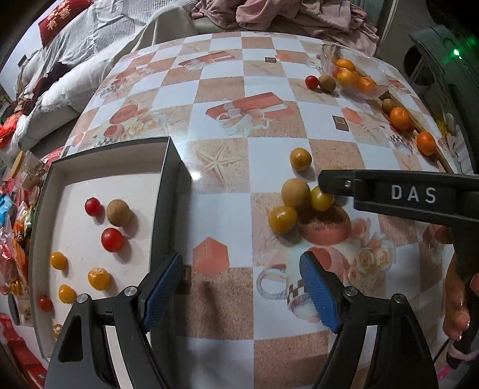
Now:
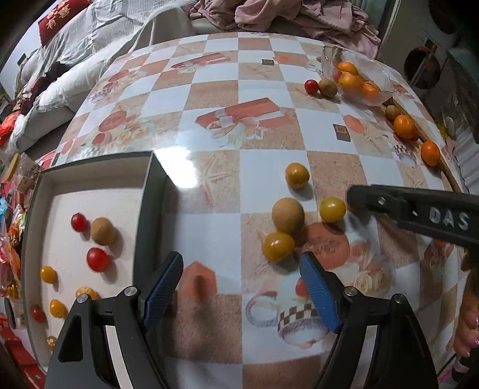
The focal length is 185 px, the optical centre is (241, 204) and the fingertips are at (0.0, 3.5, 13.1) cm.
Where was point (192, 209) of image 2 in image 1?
[205, 190]
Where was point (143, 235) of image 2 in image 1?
[160, 214]
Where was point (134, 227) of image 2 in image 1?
[152, 207]
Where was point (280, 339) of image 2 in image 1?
[289, 312]
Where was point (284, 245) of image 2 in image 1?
[290, 219]
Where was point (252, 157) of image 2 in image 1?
[259, 144]
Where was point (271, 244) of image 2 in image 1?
[279, 217]
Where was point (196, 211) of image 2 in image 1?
[208, 191]
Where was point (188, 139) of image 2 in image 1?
[199, 128]
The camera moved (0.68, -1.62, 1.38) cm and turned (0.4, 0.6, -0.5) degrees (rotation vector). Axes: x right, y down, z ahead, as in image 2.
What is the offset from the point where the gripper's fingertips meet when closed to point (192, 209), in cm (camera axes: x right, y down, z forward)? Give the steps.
Same point in image 1: (205, 190)
Lens distortion: small
With the camera's turn undone = (205, 190) rotated by (-0.4, -0.6, 0.5) degrees = (203, 191)
Disparity in y = 191 - 209 = -18 px
Pixels from centre = 191 - 204 = -13 px
Depth = (focal length * move down - pixels from centre * move ahead) / disparity = (185 * (-1.62) - (-13) * 1.38) / (-18) = (-299.7 - (-17.94)) / (-18) = -281.76 / (-18) = 15.7 cm
Right of the camera = (x - centre x) * depth / focal length = (192 - 241) * 15.7 / 185 = -4.2 cm
Down from the camera = (y - centre y) * depth / focal length = (209 - 204) * 15.7 / 185 = 0.4 cm
Offset = (right, down, depth) - fingertips = (-4.2, 0.4, 15.7) - (0.0, 3.5, 13.1) = (-4.2, -3.1, 2.6) cm
Would closing now pinch that exact spot? no
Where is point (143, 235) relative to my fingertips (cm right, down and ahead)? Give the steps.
Same point in image 1: (160, 214)
Lens distortion: too large to triangulate
Estimated depth ~ 11.6 cm
Right of the camera ~ -6.9 cm
Down from the camera ~ 2.2 cm
Offset = (right, down, depth) - fingertips = (-6.9, 2.2, 11.6) - (0.0, 3.5, 13.1) = (-6.9, -1.3, -1.5) cm
Would closing now pinch that exact spot? no
